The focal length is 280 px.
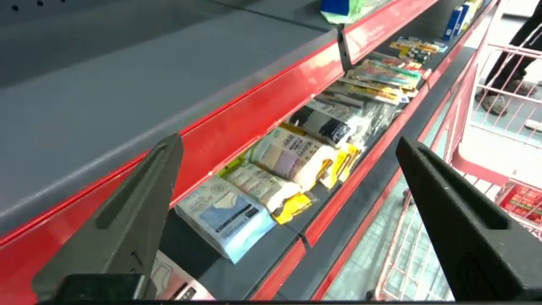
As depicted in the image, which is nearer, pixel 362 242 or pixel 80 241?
pixel 80 241

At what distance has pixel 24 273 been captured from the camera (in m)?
0.146

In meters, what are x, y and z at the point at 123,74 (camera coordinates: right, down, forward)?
(-0.128, -0.073, 0.245)

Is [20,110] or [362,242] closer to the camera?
[20,110]

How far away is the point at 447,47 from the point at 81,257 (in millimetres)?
1626

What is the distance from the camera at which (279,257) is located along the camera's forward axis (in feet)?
1.876

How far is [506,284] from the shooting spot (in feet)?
0.233

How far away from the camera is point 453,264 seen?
0.306 feet

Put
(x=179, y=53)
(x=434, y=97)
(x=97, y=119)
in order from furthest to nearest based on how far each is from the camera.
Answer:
(x=434, y=97) > (x=179, y=53) > (x=97, y=119)

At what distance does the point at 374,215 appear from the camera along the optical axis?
1140 millimetres

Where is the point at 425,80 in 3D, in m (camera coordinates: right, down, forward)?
(0.616, -0.306, 1.096)

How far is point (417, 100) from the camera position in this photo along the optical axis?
1019mm

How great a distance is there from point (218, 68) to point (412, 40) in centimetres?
141.8

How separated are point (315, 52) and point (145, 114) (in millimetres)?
175

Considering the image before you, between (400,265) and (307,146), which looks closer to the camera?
(307,146)

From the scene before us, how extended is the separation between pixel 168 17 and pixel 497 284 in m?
0.422

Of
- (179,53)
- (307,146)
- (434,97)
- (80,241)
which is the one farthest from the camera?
(434,97)

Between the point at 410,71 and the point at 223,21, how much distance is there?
96.9cm

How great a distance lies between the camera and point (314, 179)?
2.205ft

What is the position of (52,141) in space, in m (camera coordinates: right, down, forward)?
(-0.138, -0.011, 0.177)

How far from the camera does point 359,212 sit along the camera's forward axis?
3.614ft

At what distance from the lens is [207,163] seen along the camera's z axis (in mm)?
205

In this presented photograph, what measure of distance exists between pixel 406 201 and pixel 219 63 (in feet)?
3.847
